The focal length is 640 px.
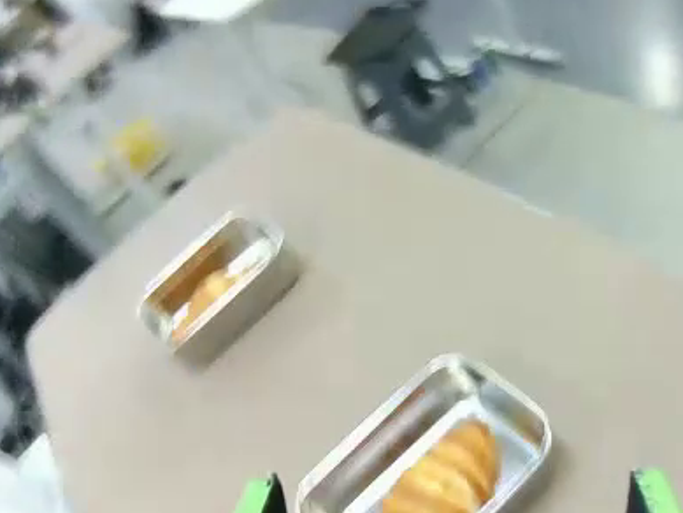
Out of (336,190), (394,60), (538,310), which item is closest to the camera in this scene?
(538,310)

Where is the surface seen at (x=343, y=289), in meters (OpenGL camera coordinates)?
(0.002, -0.035, -0.680)

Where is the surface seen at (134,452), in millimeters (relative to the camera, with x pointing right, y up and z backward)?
(-235, -214, -663)

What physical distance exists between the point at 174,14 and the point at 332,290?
149.4 centimetres

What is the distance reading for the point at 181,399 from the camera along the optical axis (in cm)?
68.3

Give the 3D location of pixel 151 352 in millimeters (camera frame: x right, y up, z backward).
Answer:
(-238, -117, -765)

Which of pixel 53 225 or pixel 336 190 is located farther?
pixel 53 225

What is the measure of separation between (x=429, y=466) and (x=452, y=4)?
115.55 inches

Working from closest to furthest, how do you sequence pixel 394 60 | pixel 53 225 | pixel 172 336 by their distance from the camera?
1. pixel 172 336
2. pixel 394 60
3. pixel 53 225

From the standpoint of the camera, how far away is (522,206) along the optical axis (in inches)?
25.14

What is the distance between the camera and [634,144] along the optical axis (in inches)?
74.63

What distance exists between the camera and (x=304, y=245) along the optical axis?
0.761m

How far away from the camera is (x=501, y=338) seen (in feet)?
1.788

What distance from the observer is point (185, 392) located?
689 mm

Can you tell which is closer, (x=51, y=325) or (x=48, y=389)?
(x=48, y=389)

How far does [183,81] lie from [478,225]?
3.770m

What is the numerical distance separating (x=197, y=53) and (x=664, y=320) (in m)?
4.297

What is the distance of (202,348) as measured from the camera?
68.7 centimetres

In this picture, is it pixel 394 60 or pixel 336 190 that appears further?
pixel 394 60

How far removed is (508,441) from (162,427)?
385 mm

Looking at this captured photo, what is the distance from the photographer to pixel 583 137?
202.7 cm

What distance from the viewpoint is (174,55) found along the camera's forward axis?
14.966ft

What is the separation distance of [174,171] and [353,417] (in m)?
2.813
